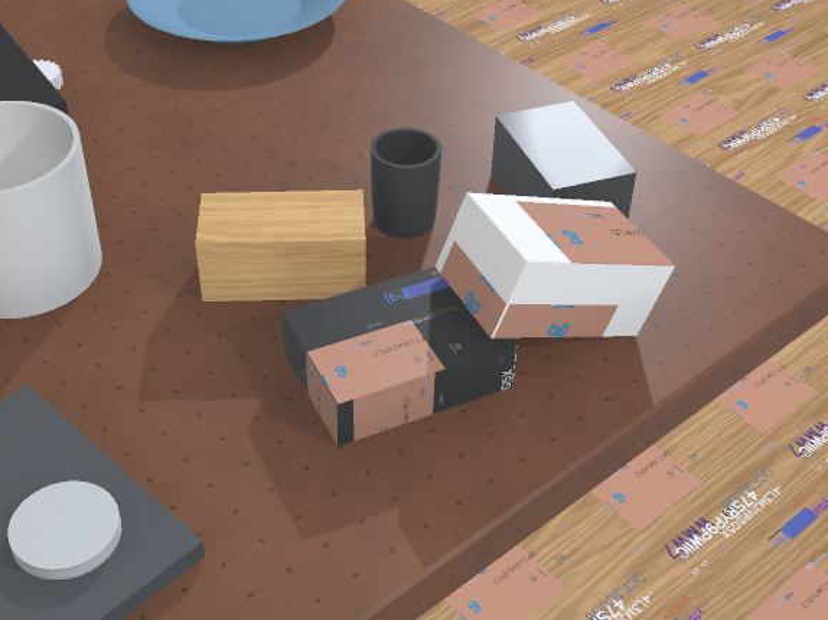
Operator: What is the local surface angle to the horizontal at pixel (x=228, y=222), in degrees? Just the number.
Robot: 0
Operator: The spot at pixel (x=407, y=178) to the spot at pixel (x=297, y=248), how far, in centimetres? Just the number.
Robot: 7
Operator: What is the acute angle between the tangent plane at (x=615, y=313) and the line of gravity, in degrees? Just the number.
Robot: 0
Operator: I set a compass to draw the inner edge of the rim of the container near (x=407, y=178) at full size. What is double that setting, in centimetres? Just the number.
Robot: 3
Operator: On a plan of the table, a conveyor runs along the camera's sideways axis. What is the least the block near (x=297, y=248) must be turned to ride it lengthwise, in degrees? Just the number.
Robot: 4
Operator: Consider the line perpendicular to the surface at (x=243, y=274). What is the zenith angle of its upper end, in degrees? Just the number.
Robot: 90
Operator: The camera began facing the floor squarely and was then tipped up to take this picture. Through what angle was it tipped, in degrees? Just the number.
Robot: 48
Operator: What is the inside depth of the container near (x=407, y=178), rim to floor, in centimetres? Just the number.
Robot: 5
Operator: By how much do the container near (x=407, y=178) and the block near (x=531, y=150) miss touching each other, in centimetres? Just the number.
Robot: 4
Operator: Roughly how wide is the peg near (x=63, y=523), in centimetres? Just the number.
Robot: 4
